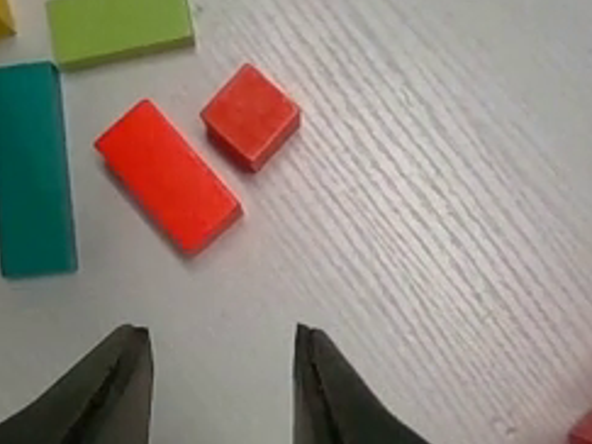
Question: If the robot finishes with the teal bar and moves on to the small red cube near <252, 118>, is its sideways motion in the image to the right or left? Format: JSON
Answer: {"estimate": "right"}

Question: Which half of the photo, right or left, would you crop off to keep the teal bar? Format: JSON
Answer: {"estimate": "right"}

